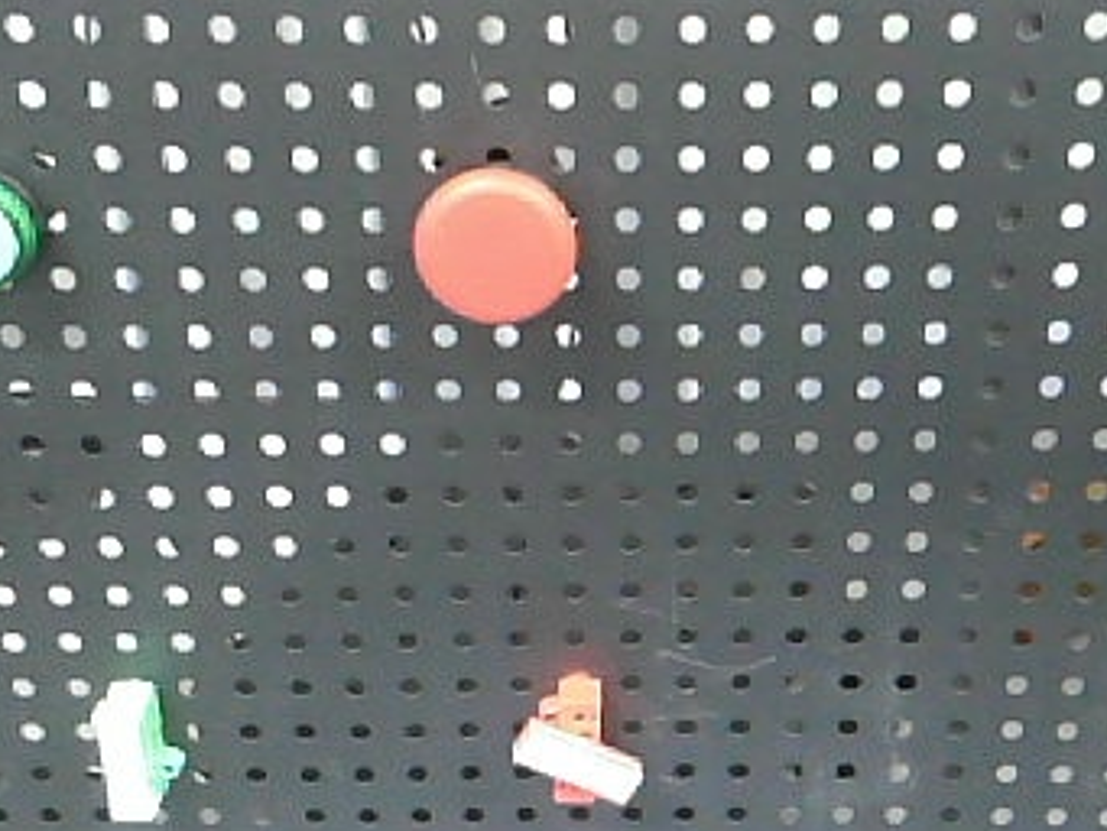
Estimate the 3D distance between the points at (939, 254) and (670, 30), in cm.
8.8
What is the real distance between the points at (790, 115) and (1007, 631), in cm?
16.3
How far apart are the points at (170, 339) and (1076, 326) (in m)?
0.232
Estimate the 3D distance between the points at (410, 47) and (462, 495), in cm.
12.1
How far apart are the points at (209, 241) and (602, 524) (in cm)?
12.7
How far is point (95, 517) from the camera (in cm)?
43.5
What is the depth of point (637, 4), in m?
0.373
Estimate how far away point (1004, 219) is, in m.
0.395
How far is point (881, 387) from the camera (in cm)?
41.7
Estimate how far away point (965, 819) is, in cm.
48.0
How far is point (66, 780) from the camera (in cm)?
47.7
